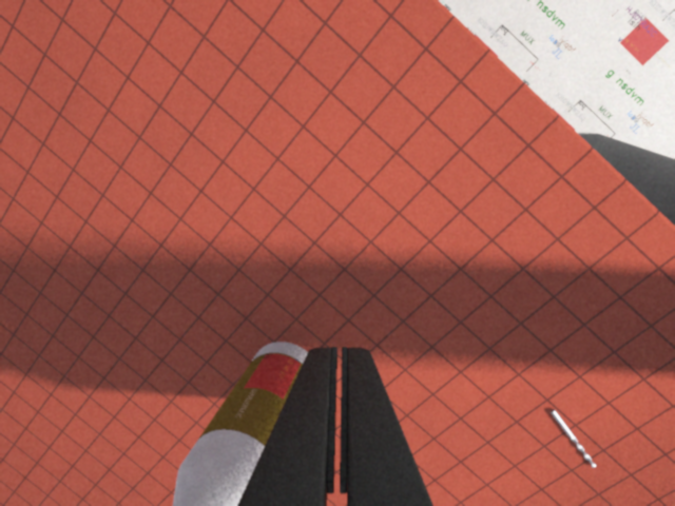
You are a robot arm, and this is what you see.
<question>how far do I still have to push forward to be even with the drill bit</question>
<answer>11 cm</answer>
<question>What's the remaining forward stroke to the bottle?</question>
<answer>7 cm</answer>
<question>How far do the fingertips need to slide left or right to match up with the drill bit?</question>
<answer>right: 15 cm</answer>
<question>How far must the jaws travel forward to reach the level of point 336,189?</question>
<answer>19 cm</answer>
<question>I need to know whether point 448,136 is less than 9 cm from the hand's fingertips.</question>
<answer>nope</answer>
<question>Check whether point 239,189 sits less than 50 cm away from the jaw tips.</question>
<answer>yep</answer>
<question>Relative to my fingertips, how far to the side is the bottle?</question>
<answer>left: 5 cm</answer>
